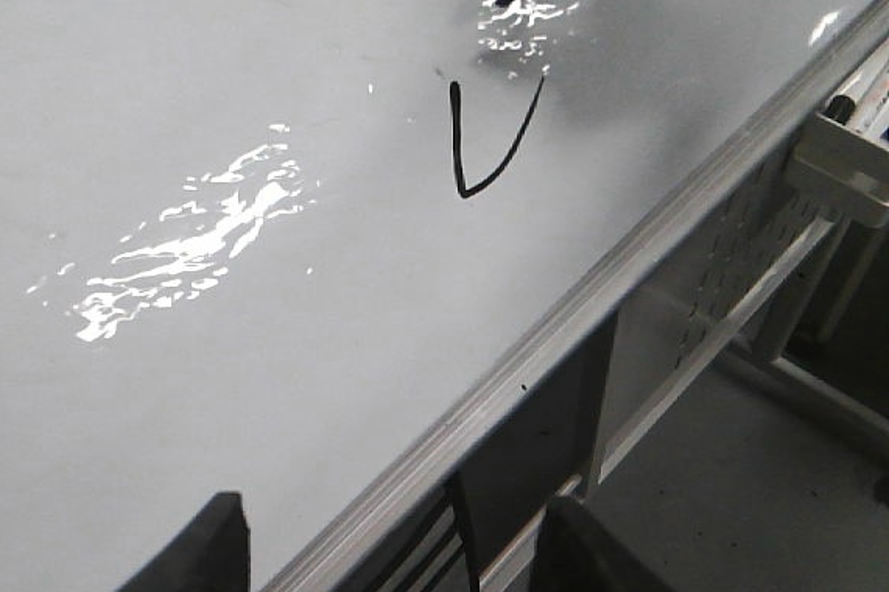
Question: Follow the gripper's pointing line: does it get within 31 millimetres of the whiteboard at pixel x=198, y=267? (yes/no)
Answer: no

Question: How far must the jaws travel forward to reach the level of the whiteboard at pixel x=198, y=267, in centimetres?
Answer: approximately 14.3 centimetres

